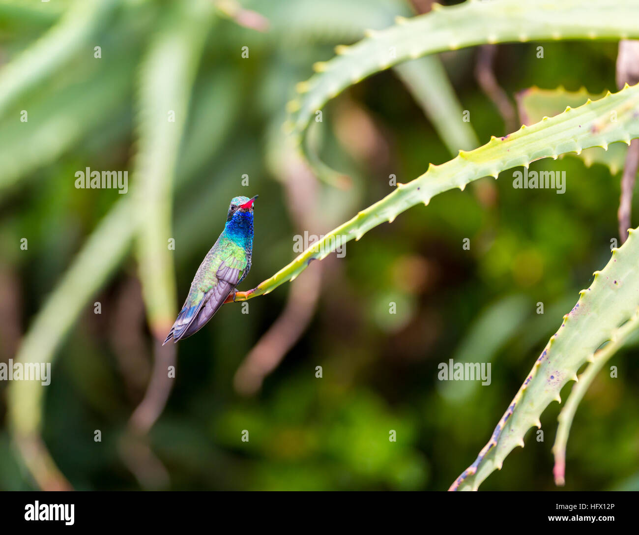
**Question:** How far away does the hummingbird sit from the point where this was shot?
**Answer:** 17.3 inches

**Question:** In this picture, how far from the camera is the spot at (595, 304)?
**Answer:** 17.8 inches

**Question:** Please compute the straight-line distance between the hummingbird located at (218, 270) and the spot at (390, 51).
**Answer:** 7.1 inches

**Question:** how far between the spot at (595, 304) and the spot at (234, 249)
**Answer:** 7.3 inches

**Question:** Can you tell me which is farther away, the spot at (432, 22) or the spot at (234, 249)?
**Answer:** The spot at (432, 22)

